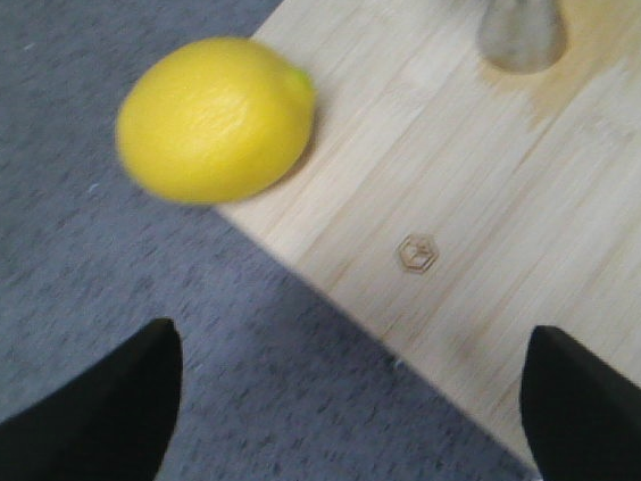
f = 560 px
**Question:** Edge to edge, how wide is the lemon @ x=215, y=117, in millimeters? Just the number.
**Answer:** 78

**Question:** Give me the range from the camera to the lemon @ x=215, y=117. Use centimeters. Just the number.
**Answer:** 20.9

